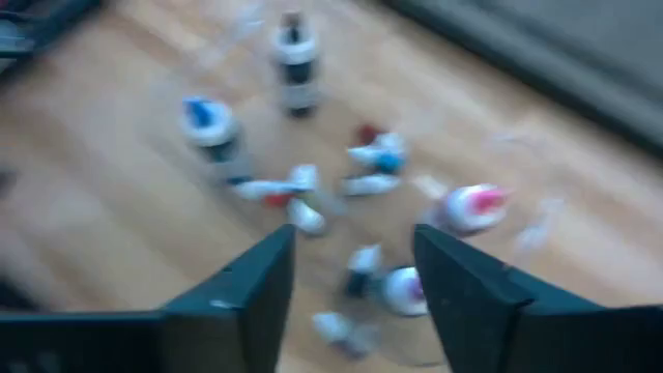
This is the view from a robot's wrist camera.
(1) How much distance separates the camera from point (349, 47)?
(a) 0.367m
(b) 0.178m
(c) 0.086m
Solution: a
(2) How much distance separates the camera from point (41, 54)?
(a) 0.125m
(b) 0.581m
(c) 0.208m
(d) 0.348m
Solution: d
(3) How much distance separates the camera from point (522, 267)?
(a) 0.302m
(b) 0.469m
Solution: a
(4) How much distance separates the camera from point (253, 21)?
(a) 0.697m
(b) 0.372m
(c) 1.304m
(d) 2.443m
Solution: b
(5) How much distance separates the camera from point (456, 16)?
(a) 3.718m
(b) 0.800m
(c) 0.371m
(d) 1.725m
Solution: c
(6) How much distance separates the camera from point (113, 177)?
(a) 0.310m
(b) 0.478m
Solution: a
